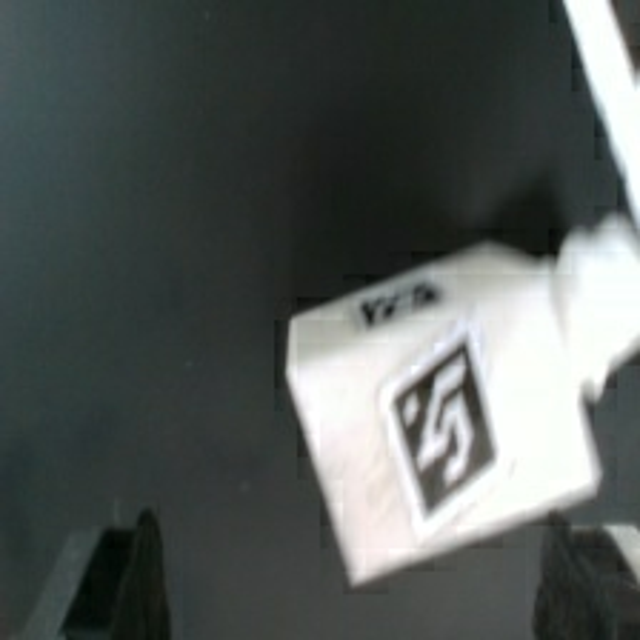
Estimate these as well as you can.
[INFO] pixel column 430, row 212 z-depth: 139 mm
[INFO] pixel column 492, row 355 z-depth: 108 mm
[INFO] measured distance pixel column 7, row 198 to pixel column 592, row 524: 193 mm
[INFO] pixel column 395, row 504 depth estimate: 110 mm
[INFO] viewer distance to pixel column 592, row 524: 152 mm
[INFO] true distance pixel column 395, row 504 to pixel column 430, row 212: 54 mm
